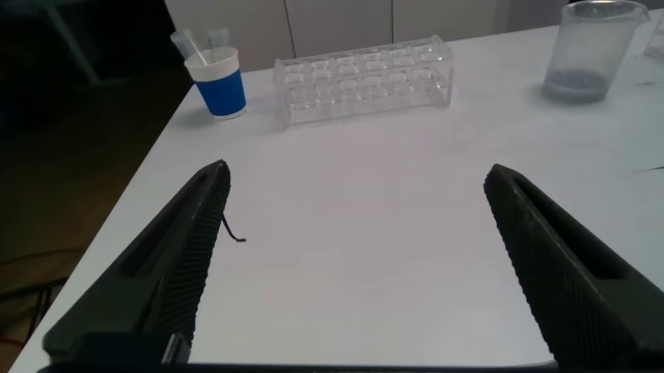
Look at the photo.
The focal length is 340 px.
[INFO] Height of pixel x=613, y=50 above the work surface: 6.7 centimeters
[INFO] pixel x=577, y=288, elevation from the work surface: 17.5 centimeters
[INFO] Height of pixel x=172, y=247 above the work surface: 18.8 centimeters
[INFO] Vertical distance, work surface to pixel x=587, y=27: 9.4 centimeters
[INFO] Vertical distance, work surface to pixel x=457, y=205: 0.0 centimeters
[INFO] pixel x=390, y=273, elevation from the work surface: 0.0 centimeters
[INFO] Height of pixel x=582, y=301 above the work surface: 17.4 centimeters
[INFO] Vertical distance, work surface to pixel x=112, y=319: 19.2 centimeters
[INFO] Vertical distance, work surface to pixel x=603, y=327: 17.5 centimeters
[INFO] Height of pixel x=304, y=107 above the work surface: 2.3 centimeters
